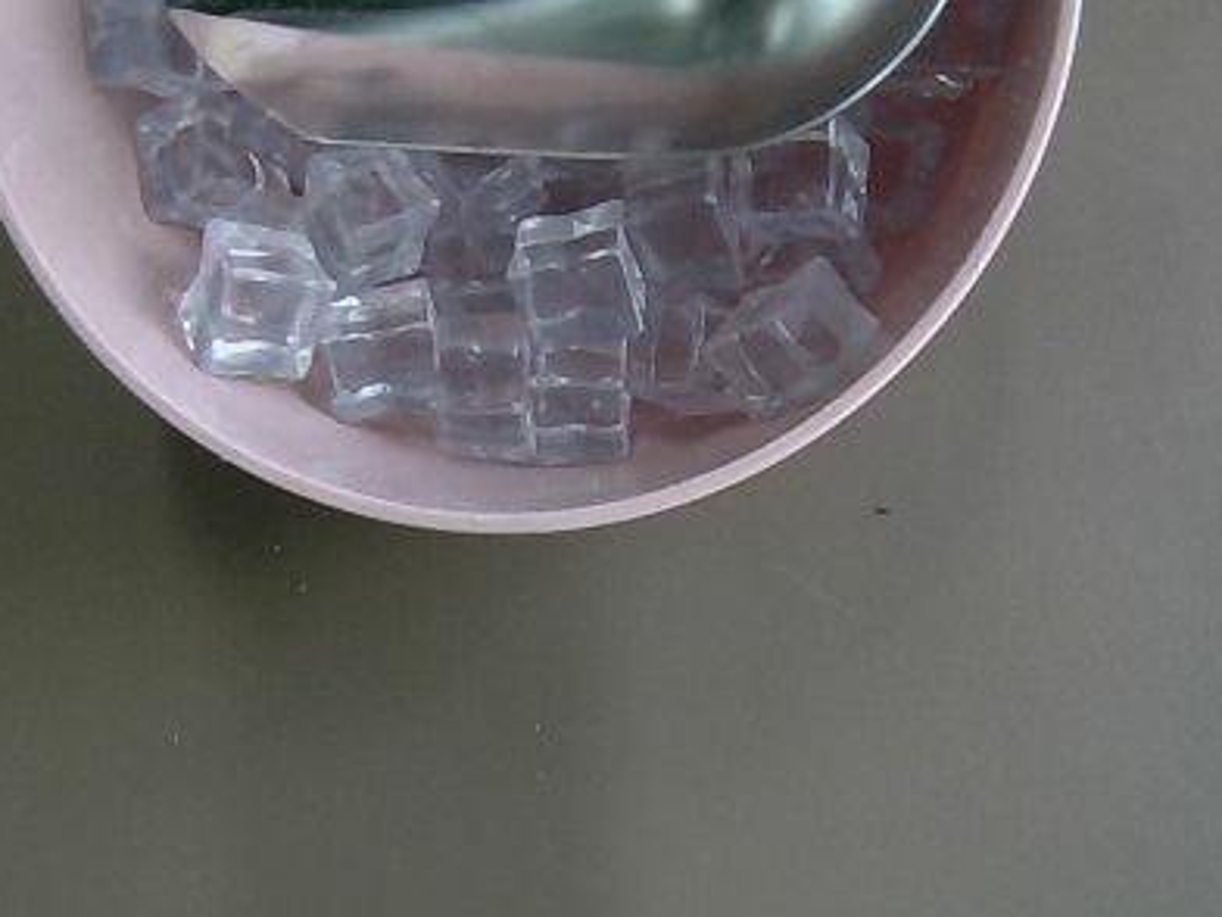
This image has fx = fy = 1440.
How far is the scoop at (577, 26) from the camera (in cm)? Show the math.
Real span ≈ 13.7 cm
Opposite edges: (179, 26), (927, 26)
Span in pixels = 927 - 179 = 748 px
Distance = focal length * real span / span in pixels = 1440 * 13.7 / 748 = 26.4 cm
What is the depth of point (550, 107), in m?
0.261
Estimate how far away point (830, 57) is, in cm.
24.5
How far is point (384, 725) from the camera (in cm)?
35.3
